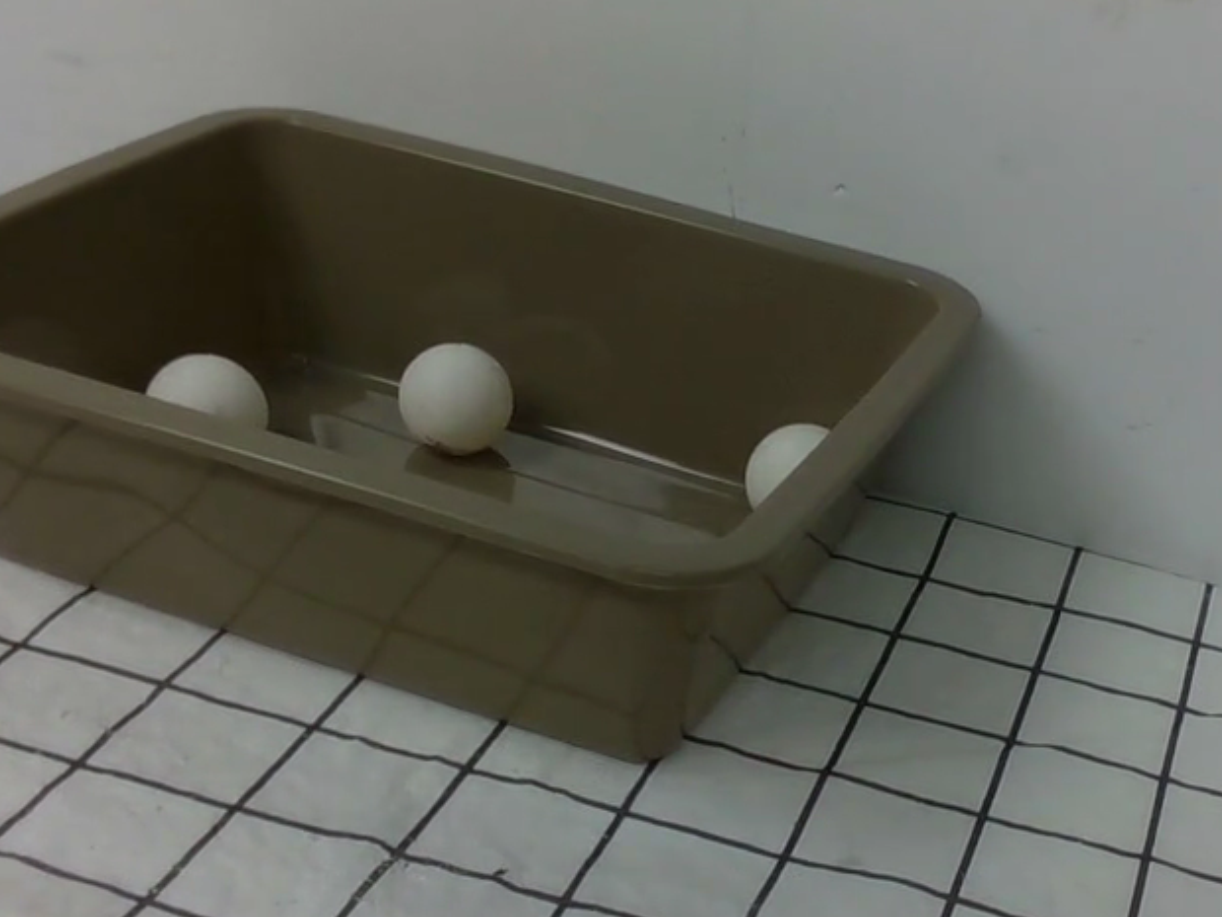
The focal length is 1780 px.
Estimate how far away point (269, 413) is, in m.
0.673
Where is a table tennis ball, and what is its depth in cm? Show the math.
Location: (454, 393)
Edges: (399, 399), (511, 399)
Size in the image = 511 − 399 = 112 px
Real size ≈ 4.0 cm
Distance from the camera = focal length × real size ÷ size in the image = 1780 × 4.0 ÷ 112 = 63.6 cm
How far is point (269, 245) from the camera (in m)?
0.691
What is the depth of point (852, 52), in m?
0.598
